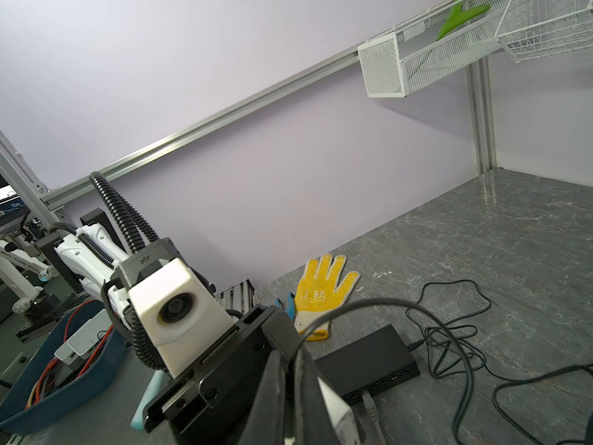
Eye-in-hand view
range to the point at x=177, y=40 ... 0.503 metres
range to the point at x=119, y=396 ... 0.540 metres
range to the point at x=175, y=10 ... 0.487 metres
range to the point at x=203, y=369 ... 0.172 metres
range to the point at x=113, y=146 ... 0.543 metres
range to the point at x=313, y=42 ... 0.555 metres
